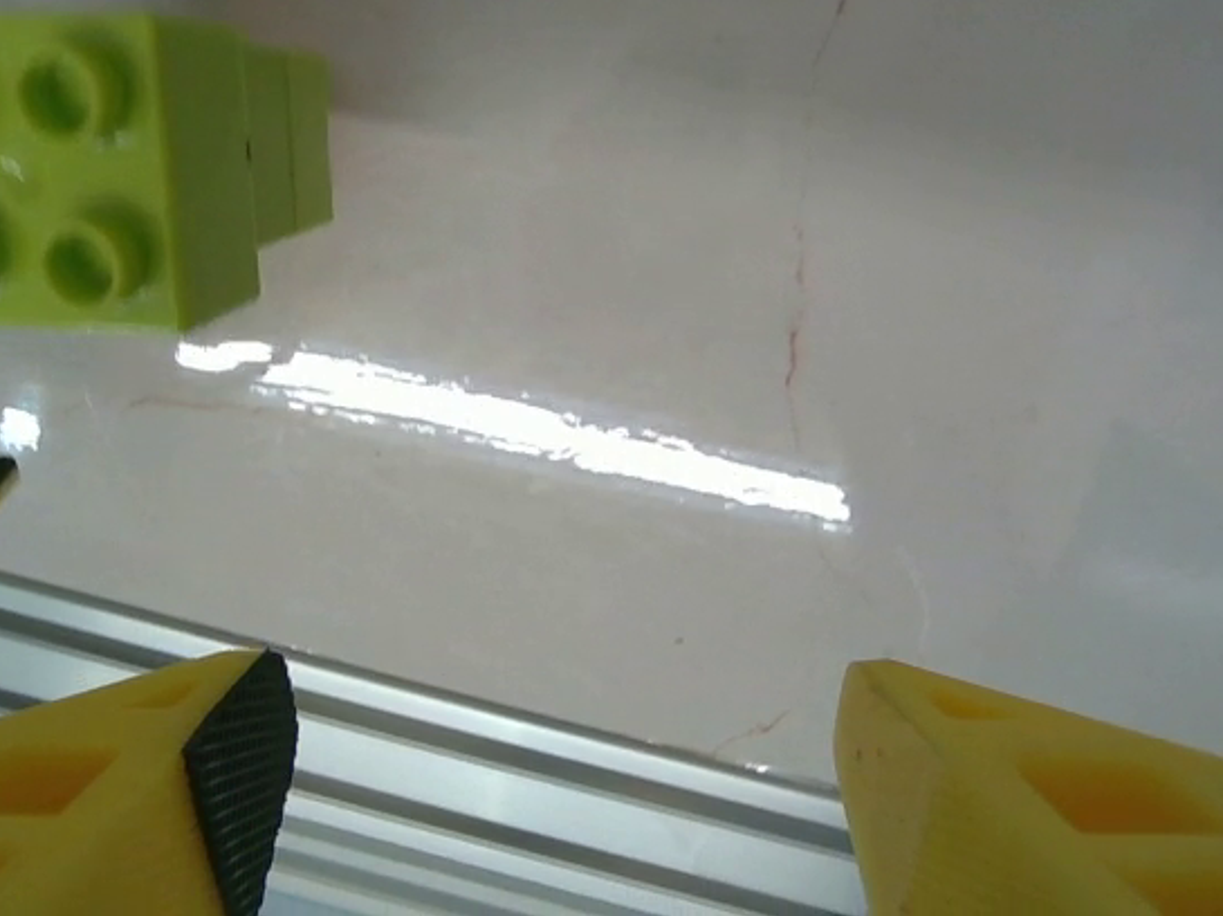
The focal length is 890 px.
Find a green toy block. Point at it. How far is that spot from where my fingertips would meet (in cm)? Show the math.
Where the fingertips would meet: at (562, 695), depth ≈ 9.4 cm
Green toy block: at (50, 167), depth ≈ 8.7 cm
Ahead = object depth - fingertip depth = 8.7 - 9.4 = -0.7 cm
Right of the fingertips ≈ -5.1 cm
Down from the fingertips ≈ -5.5 cm
Distance = √(ahead² + right² + down²) = √((-0.7)² + (-5.1)² + (-5.5)²) = 7.5 cm
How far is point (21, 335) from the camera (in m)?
0.234
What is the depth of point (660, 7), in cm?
18.9
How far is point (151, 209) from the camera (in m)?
0.088
